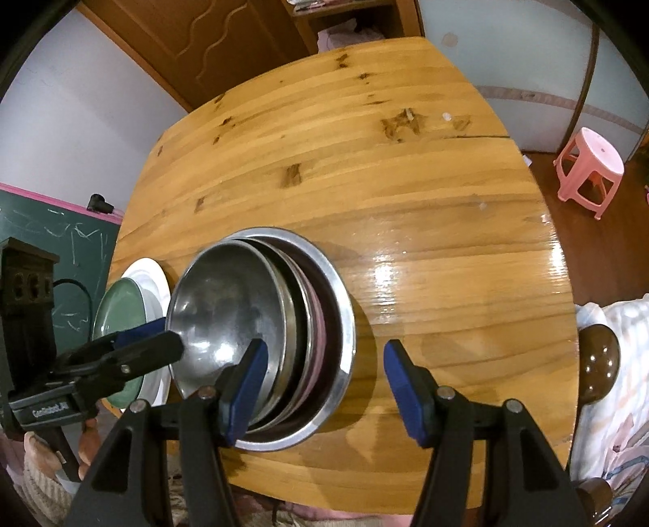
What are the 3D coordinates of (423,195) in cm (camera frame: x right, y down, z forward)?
(8.2, -7.0, 18.8)

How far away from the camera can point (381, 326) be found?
172mm

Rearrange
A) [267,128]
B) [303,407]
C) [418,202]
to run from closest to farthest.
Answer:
[303,407], [418,202], [267,128]

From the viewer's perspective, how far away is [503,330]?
5.52 inches

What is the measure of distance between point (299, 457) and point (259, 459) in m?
0.041

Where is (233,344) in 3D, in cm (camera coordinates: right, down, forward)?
(-5.5, 3.9, 13.8)

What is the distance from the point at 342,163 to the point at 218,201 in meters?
0.154

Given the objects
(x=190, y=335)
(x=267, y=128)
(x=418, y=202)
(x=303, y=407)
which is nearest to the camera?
(x=303, y=407)

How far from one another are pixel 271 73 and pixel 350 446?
22.89 inches

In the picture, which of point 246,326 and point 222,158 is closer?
point 246,326

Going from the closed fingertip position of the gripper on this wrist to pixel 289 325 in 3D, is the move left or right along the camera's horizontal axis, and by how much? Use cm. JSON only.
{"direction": "left", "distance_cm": 1.9}

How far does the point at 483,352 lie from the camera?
14.2 centimetres

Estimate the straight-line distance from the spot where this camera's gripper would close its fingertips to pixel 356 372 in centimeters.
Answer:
5.4

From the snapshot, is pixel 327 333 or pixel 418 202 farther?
pixel 418 202

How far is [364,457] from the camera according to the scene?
14.7 cm

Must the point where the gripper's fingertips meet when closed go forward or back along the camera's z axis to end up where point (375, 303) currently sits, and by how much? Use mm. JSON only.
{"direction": "forward", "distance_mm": 49}

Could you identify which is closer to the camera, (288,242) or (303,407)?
(303,407)

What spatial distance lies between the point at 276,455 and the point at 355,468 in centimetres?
6.8

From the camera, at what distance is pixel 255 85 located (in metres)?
0.355

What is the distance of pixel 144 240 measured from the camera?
322 millimetres

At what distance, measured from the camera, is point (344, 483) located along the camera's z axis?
0.472 ft

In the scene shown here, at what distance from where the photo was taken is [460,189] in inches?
7.00

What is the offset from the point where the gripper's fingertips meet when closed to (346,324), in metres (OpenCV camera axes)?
(0.010, -0.012, 0.000)

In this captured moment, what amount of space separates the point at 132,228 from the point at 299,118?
359 mm

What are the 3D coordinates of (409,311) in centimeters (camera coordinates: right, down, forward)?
(6.0, 2.3, 16.8)

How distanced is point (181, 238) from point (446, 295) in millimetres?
302

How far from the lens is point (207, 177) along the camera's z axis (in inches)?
11.73
